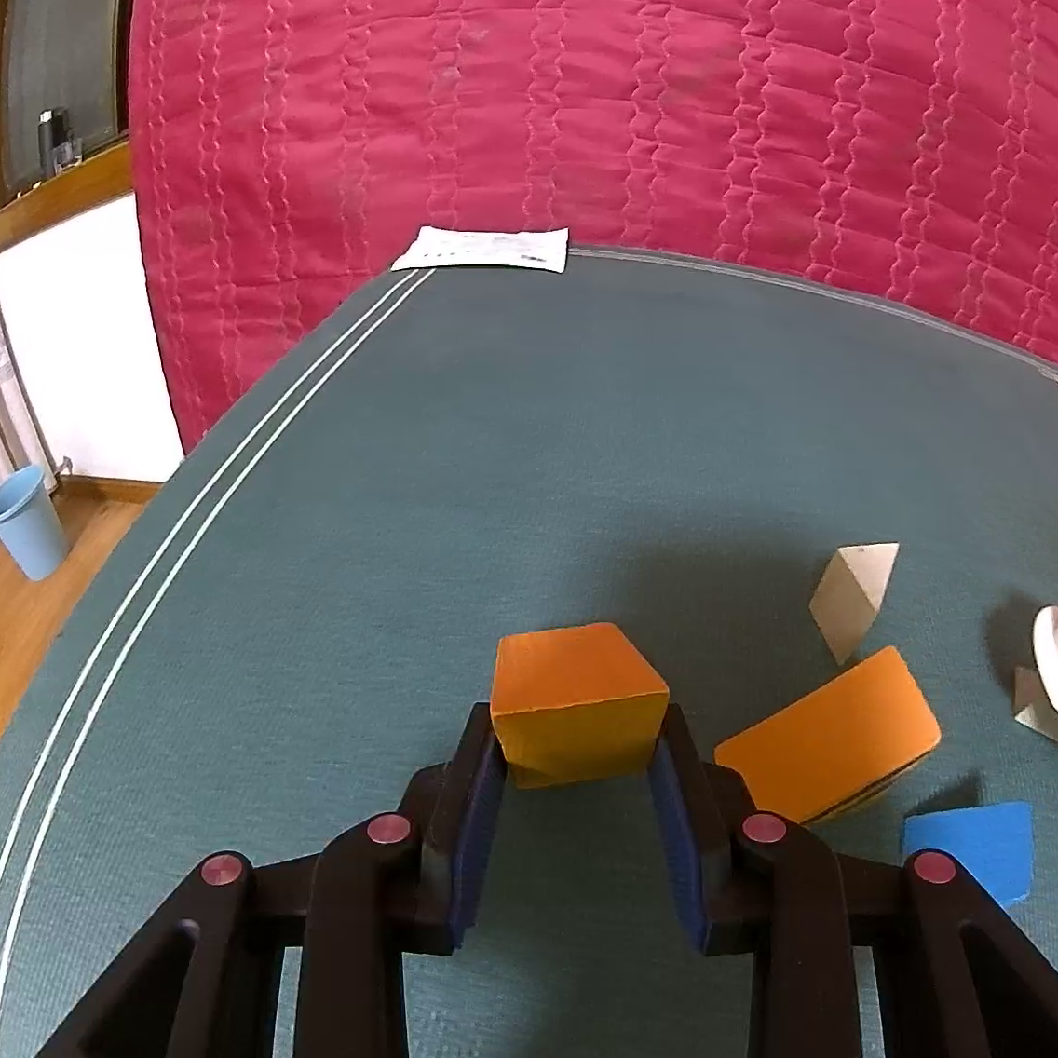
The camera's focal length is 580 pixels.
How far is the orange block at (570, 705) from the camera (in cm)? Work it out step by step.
Physical span ≈ 3.2 cm
Opposite edges: (490, 717), (667, 692)
Span in pixels = sqrt((667 - 490)^2 + (717 - 692)^2) = 179 px
Depth = focal length * physical span / span in pixels = 580 * 3.2 / 179 = 10.4 cm
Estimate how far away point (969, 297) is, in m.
0.50
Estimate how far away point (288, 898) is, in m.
0.07
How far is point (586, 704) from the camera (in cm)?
9.8
